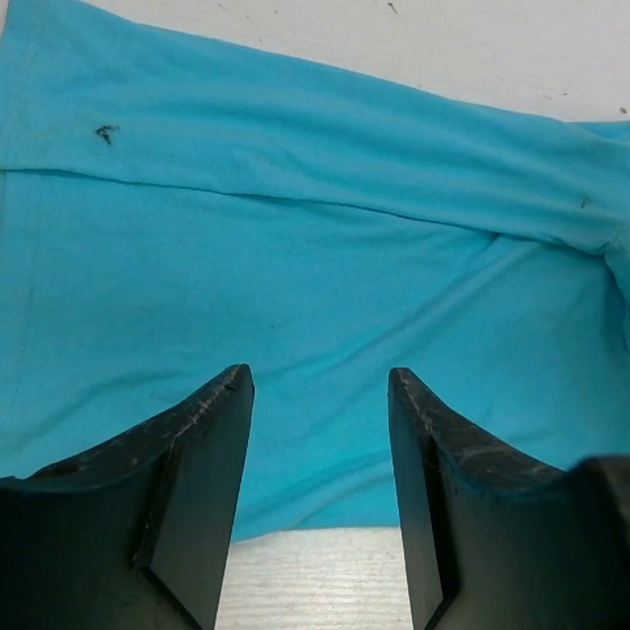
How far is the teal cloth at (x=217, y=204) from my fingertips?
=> 7.5 inches.
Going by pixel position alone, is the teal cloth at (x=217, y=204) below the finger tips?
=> No.
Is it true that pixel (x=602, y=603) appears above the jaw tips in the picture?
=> No.
